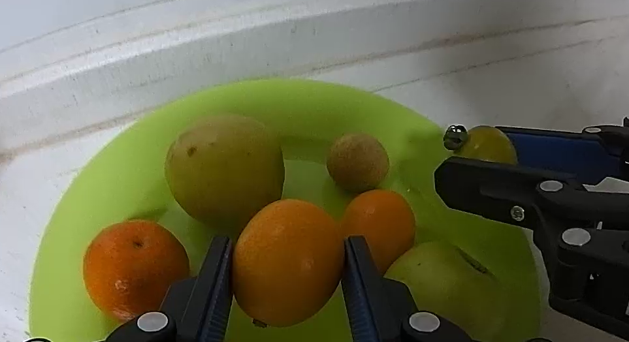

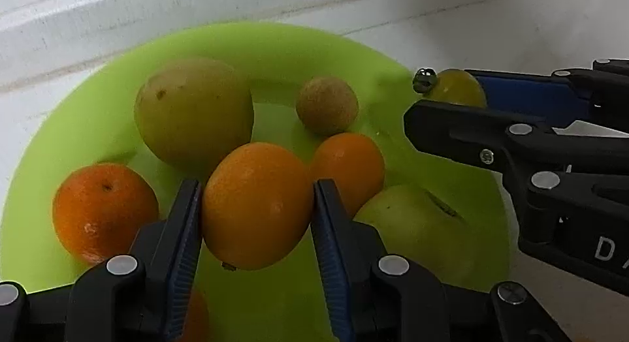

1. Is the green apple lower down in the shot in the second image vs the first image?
no
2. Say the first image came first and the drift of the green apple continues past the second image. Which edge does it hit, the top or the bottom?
the top
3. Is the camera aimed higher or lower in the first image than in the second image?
higher
